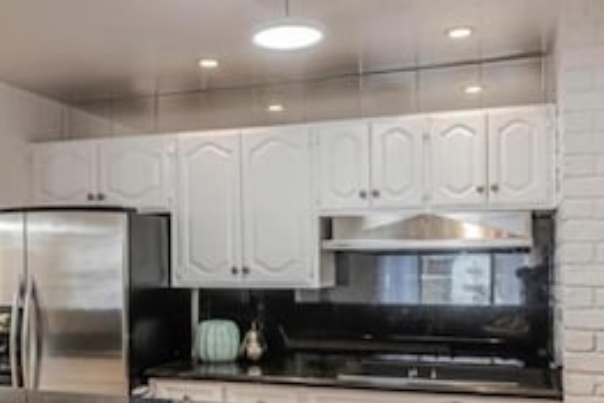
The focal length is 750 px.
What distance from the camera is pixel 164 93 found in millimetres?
4462

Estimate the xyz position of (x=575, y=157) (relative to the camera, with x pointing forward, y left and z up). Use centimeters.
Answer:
(303, -107, 16)

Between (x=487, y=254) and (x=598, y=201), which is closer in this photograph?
(x=598, y=201)

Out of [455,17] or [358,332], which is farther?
[358,332]

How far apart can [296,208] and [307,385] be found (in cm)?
91

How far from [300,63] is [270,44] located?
3.84ft

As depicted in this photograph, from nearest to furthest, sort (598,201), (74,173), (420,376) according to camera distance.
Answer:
(598,201)
(420,376)
(74,173)

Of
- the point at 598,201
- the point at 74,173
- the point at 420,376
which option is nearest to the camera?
the point at 598,201

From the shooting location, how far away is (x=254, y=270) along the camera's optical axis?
3845 mm

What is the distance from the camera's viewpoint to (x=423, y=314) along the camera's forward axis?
3.93 metres

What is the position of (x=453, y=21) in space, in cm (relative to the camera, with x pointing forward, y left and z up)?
(339, -65, 77)

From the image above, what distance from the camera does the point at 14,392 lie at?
1.59m

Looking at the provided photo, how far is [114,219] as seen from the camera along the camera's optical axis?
3631 mm

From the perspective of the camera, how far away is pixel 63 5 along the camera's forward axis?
3.05m

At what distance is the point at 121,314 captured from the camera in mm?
3578

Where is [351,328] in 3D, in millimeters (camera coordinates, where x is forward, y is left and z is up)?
(4044, -269, -702)

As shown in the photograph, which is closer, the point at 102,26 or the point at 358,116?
the point at 102,26

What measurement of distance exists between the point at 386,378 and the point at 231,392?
755 millimetres

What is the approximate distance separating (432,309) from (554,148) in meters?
1.04

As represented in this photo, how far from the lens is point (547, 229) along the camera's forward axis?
372 cm

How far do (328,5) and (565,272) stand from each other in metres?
1.44

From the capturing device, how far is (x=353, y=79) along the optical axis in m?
4.15

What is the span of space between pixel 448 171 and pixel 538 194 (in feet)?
1.37
